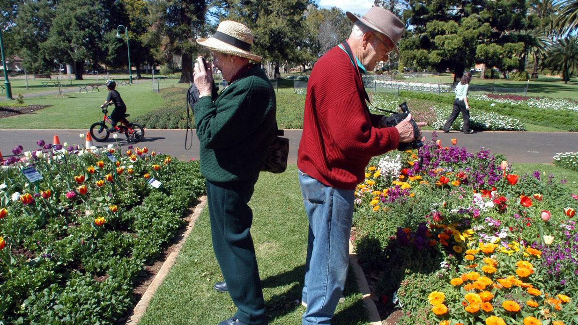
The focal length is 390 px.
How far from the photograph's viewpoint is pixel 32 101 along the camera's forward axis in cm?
2050

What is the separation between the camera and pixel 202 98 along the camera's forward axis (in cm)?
232

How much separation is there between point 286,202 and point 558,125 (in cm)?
1145

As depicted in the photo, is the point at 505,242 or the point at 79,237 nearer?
the point at 505,242

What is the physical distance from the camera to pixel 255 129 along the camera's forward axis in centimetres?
235

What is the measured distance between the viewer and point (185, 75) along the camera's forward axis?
35.9m

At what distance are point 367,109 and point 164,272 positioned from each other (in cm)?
231

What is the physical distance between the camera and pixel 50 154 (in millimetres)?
4973

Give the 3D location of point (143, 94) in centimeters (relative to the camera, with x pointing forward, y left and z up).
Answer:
(2507, 943, 439)

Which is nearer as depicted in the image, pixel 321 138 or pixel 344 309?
pixel 321 138

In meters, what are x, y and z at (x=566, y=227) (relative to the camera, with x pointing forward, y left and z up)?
(2.76, -2.00, -0.47)

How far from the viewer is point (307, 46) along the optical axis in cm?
3402

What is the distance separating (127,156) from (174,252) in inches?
81.8

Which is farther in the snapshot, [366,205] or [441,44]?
[441,44]

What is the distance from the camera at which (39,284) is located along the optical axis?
2718mm

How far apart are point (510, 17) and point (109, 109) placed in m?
27.2

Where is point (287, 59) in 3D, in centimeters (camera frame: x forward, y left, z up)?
(3217, 13, 863)

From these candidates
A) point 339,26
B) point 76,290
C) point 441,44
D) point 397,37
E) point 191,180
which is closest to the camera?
point 397,37

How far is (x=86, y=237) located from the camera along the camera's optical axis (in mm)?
3356

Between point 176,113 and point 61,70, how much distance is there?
195 ft

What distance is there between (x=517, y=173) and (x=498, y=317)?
482cm

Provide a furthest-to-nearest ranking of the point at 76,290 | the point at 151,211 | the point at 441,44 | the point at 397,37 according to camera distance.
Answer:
the point at 441,44
the point at 151,211
the point at 76,290
the point at 397,37

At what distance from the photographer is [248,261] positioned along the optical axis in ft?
8.38
